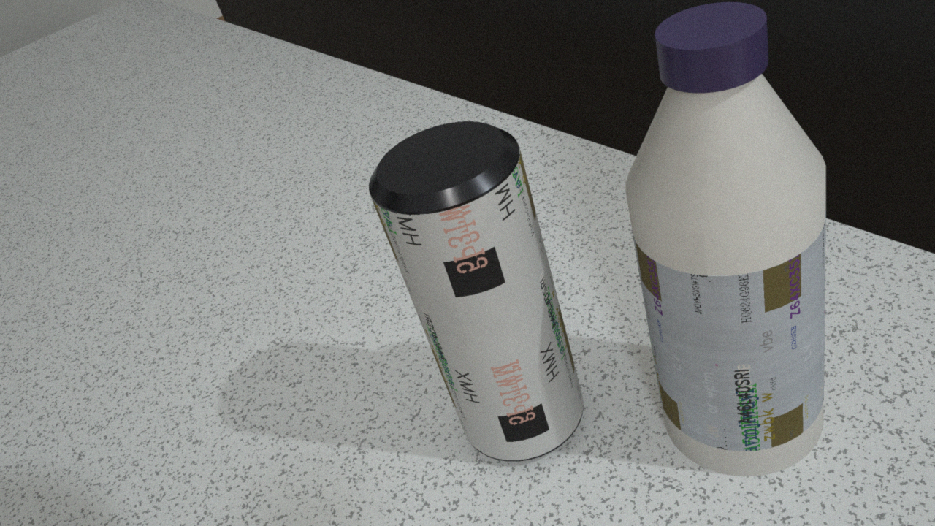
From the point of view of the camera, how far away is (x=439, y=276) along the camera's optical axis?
0.27m

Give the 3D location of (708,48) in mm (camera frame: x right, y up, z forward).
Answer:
(64, 57, 213)

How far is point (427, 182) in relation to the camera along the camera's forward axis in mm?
258

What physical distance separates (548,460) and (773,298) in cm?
12.3

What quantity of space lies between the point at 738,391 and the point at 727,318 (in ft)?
0.11

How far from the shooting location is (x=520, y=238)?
270 millimetres

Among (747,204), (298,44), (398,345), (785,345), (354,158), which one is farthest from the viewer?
(298,44)

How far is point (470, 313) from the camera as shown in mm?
277

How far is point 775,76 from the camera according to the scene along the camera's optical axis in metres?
0.51

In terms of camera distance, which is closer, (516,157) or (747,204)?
(747,204)

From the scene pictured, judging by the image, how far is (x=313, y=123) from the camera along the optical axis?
650 millimetres

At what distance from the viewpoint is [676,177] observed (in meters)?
0.23

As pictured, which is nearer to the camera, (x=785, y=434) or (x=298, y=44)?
(x=785, y=434)

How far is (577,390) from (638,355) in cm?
4.5

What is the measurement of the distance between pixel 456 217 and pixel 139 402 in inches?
10.16

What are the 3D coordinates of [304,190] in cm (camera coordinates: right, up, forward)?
(-11.4, 5.1, 56.3)

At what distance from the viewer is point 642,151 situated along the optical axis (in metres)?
0.25

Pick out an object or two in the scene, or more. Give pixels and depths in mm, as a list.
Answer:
- bottle (730, 249): 234 mm
